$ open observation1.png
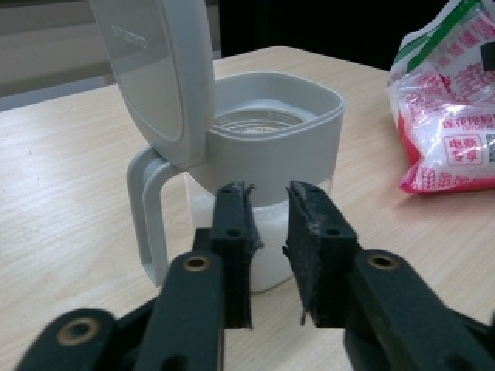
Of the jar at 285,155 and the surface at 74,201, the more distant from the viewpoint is the surface at 74,201.
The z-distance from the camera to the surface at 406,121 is 0.291 metres.
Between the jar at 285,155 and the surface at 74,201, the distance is 0.201 metres.
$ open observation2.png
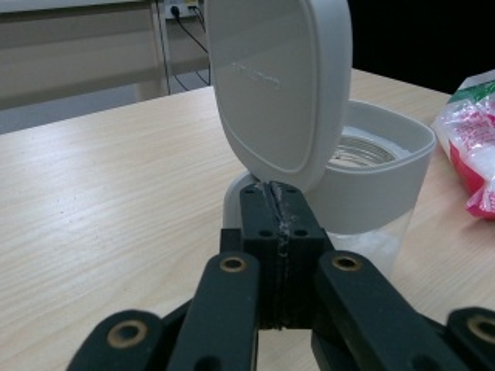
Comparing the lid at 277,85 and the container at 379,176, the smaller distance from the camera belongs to the lid.
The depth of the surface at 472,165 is 0.277 metres.
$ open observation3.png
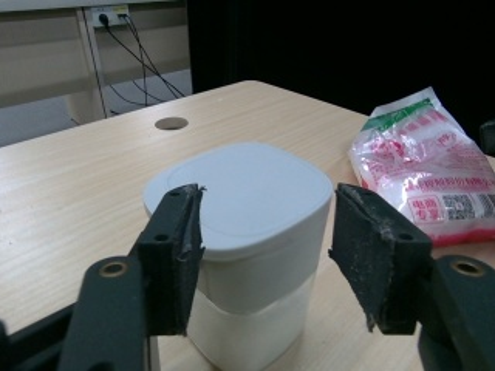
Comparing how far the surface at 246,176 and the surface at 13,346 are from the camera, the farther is the surface at 246,176.
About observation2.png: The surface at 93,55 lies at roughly 1.483 metres from the camera.
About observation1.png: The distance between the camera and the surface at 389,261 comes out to 0.072 metres.
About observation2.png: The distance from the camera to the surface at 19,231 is 0.265 metres.
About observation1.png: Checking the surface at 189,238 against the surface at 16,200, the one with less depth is the surface at 189,238.
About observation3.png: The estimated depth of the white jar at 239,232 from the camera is 0.138 metres.
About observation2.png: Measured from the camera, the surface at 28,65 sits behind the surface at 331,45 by 1.327 metres.
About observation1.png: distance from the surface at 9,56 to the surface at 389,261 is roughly 1.754 metres
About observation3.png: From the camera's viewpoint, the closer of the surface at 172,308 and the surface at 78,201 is the surface at 172,308.
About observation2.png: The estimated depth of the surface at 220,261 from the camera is 0.075 metres.
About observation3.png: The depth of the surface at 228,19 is 1.300 metres.
